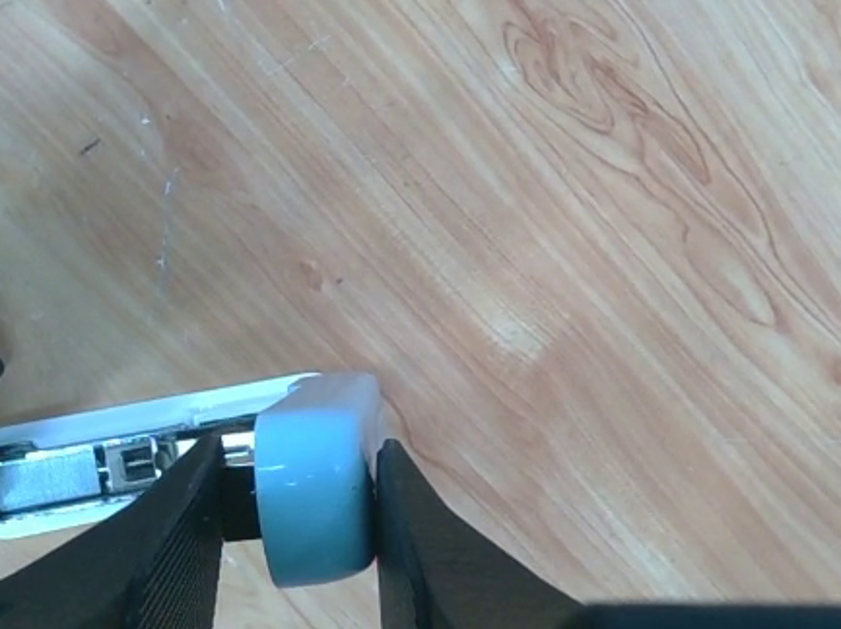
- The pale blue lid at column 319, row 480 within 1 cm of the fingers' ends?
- No
